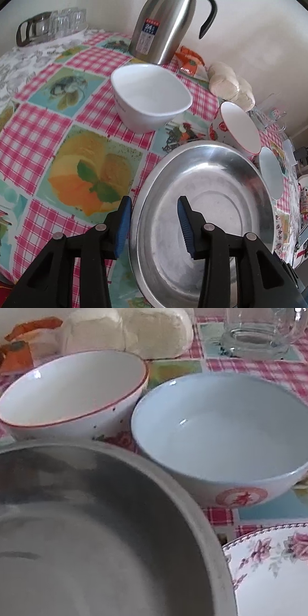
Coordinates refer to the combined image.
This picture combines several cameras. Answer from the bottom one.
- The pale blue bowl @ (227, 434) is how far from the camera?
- Roughly 24 cm.
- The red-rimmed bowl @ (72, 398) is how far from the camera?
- Roughly 30 cm.
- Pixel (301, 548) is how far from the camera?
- Roughly 17 cm.
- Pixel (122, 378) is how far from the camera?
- Roughly 27 cm.
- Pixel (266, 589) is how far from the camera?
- Roughly 17 cm.
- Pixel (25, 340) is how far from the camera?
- Roughly 42 cm.
